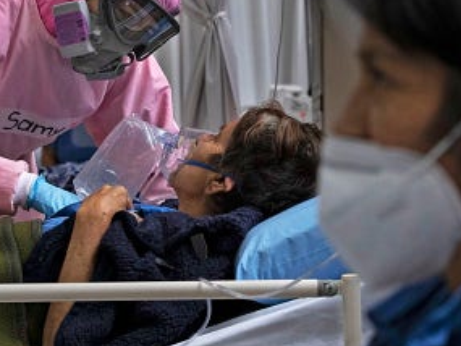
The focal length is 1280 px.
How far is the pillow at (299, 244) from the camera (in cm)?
223.4
